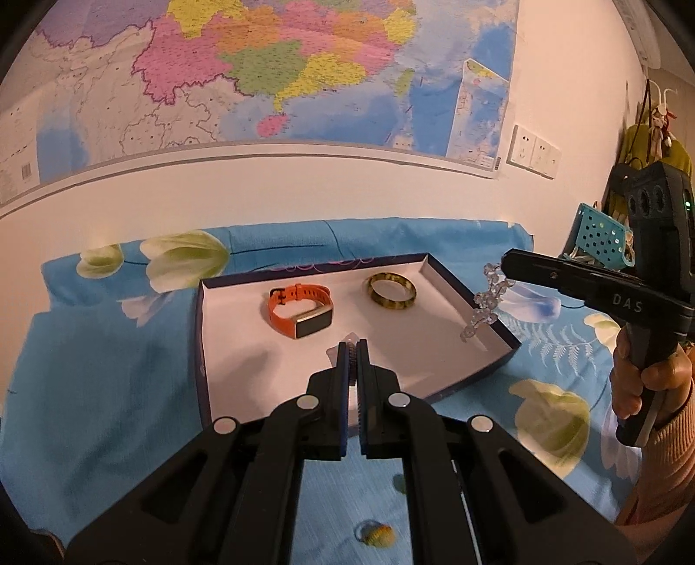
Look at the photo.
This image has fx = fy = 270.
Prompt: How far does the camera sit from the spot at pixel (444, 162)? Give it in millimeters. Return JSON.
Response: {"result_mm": 393}

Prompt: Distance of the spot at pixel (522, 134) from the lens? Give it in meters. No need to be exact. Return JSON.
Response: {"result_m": 0.41}

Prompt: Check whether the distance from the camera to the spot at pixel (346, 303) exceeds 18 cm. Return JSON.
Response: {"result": true}

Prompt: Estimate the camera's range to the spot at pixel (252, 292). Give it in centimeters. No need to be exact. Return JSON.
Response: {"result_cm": 28}

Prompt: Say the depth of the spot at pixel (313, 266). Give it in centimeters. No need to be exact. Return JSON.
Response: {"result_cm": 30}

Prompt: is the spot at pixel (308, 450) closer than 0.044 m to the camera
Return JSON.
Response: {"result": false}

